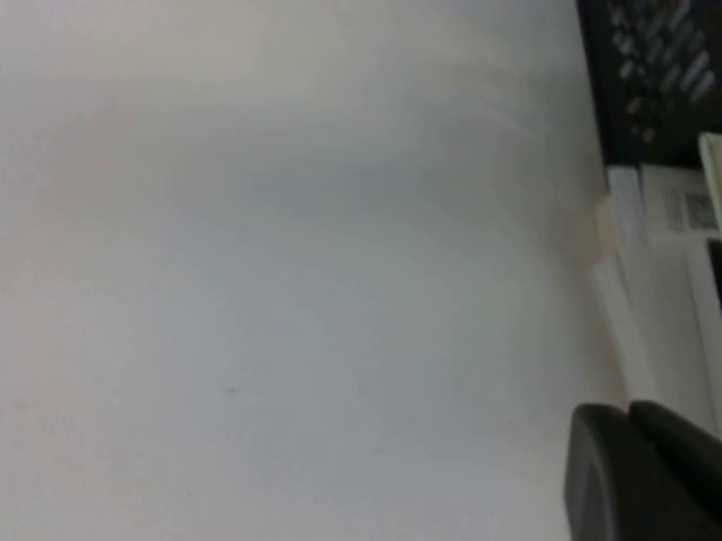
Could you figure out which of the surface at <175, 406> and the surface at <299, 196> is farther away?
surface at <299, 196>
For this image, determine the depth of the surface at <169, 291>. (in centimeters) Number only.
32.6
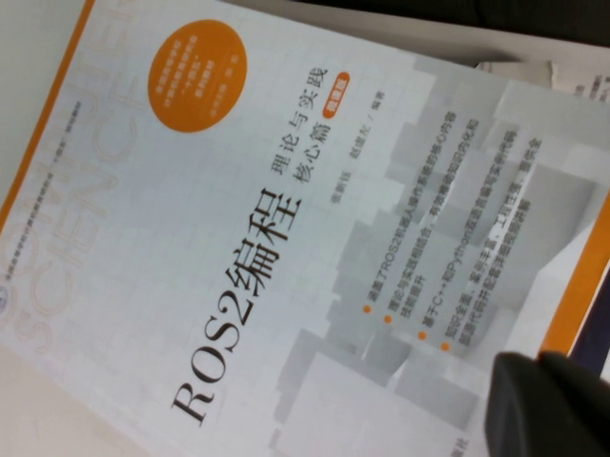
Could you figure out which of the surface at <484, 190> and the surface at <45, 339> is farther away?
surface at <45, 339>
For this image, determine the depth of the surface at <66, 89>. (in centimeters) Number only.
29.1
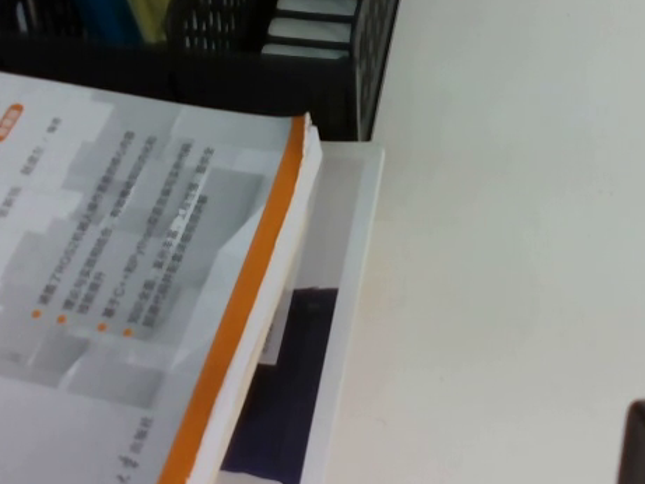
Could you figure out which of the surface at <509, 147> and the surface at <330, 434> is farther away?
surface at <509, 147>
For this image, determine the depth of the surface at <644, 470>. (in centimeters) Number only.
10.6
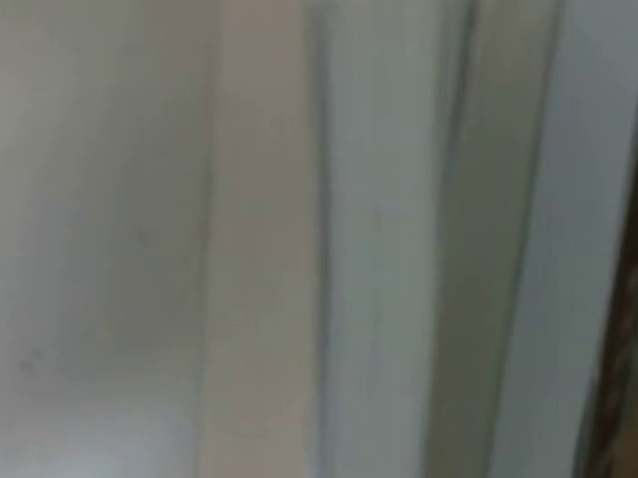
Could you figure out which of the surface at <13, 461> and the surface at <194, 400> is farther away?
surface at <194, 400>
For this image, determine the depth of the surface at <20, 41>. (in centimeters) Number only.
15.7
